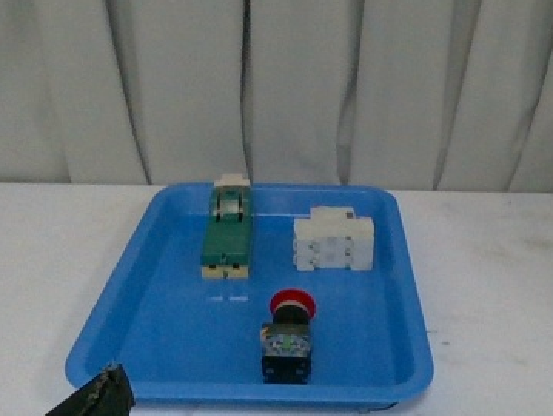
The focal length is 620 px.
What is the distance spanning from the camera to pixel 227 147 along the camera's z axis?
71.8cm

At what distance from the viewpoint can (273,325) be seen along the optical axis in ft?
1.548

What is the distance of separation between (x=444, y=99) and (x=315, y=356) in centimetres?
35.2

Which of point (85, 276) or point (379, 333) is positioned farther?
point (85, 276)

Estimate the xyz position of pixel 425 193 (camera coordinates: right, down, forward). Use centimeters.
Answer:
(18.3, -1.8, 74.5)

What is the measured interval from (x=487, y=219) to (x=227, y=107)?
0.319m

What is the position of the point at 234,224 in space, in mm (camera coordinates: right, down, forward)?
(-41, 17, 617)

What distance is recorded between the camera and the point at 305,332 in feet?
1.526

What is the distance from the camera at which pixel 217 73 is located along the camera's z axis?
0.668 m

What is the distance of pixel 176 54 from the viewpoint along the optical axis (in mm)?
657

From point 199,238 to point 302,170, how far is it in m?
0.156

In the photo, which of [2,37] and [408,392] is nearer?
[408,392]

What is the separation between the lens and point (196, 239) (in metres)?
0.645

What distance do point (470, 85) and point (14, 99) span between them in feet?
1.649

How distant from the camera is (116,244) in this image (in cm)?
63.9

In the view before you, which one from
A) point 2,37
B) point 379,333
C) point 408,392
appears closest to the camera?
point 408,392

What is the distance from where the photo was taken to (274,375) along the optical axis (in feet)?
1.469

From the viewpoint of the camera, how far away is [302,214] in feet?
2.269

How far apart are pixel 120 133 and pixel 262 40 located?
7.74 inches

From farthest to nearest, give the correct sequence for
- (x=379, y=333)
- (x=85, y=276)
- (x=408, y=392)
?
(x=85, y=276) > (x=379, y=333) > (x=408, y=392)

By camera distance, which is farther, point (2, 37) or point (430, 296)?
point (2, 37)

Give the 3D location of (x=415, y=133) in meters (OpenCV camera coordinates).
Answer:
(0.159, -0.085, 0.703)

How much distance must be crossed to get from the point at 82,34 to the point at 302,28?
0.227m
